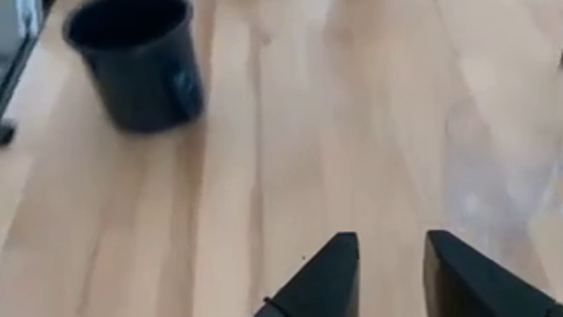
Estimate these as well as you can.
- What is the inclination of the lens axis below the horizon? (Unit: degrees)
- about 47°
